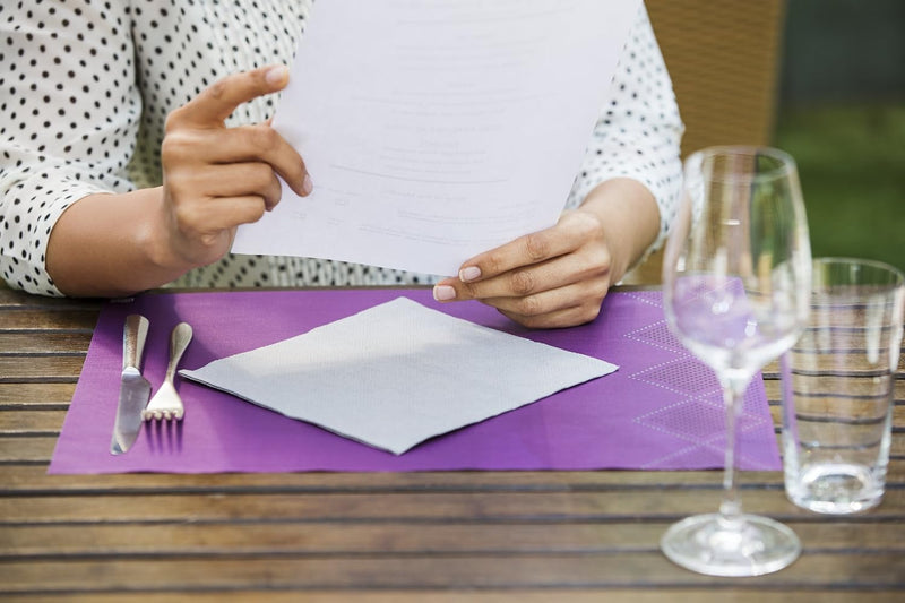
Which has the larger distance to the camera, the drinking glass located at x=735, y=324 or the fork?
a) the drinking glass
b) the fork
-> b) the fork
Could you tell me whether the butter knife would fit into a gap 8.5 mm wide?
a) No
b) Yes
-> a) No
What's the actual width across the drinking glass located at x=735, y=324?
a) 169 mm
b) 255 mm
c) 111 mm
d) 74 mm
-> d) 74 mm
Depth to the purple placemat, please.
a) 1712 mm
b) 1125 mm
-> b) 1125 mm
